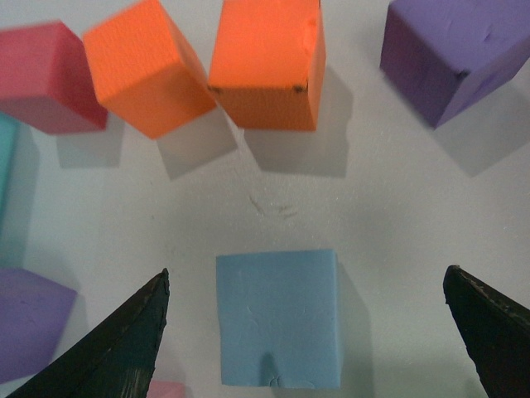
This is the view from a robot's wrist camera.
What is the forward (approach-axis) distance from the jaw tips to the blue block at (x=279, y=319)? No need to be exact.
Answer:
~30 millimetres
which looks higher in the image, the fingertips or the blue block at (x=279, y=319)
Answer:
The fingertips
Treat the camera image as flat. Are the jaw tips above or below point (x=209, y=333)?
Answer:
Above
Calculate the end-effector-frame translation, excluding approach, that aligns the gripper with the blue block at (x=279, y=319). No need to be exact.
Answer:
Left: 2 millimetres and down: 54 millimetres
